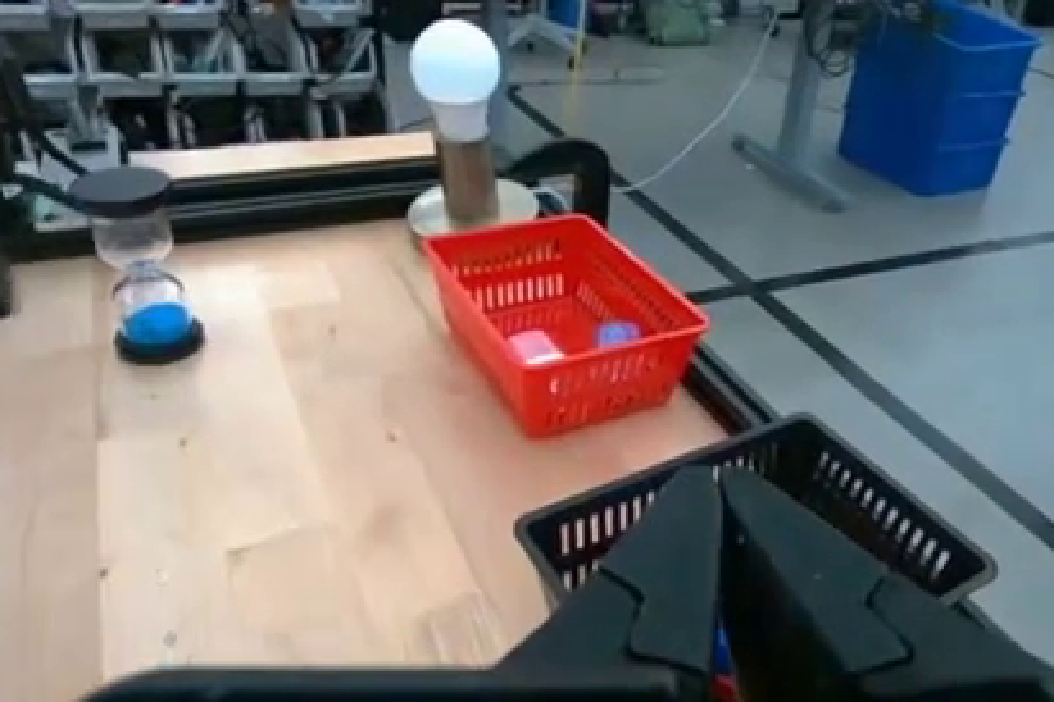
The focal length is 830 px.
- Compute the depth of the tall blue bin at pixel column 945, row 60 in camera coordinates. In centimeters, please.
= 285.3
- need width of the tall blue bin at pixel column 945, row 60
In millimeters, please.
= 594
